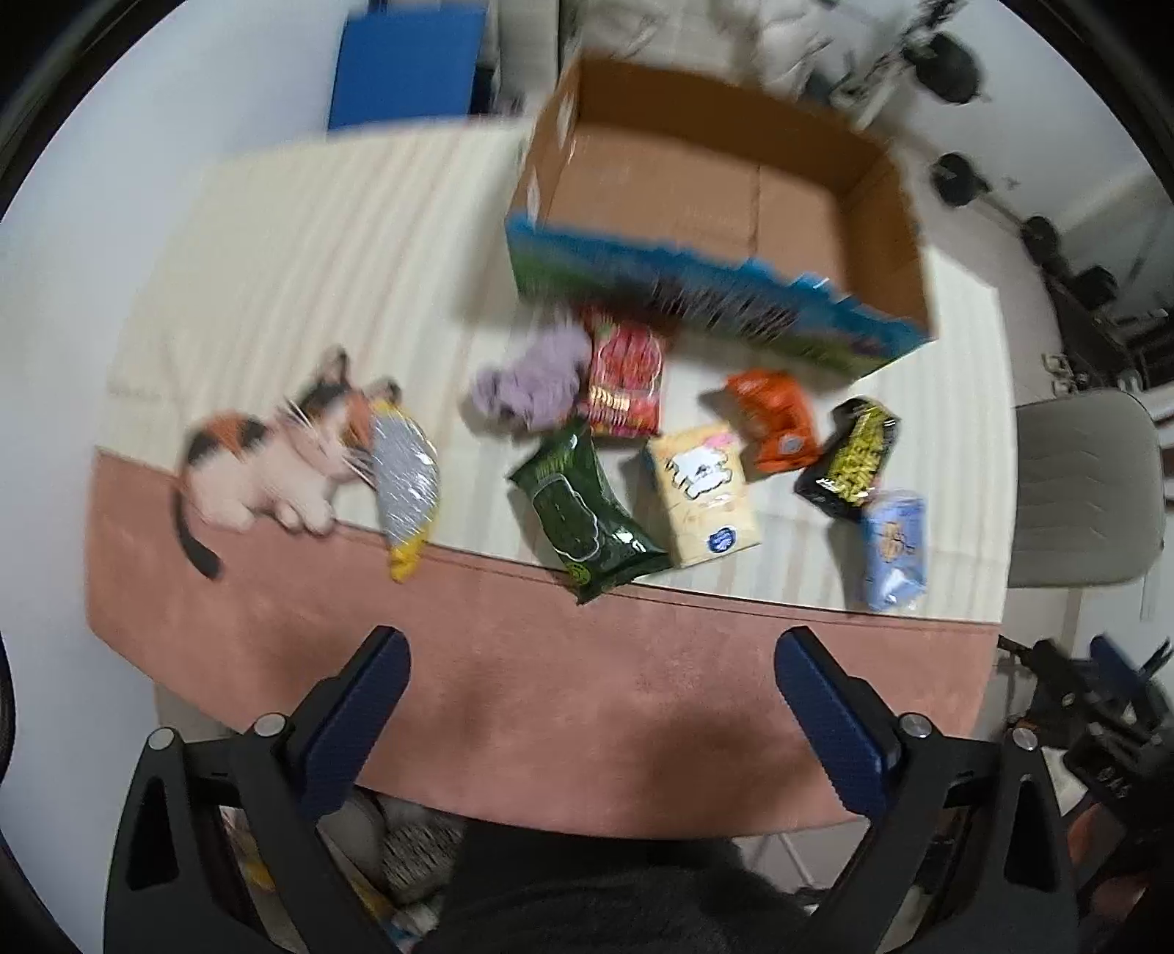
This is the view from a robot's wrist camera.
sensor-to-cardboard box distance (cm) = 37.3
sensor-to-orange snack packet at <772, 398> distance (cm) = 32.8
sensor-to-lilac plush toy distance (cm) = 32.5
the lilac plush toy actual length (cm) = 9.4
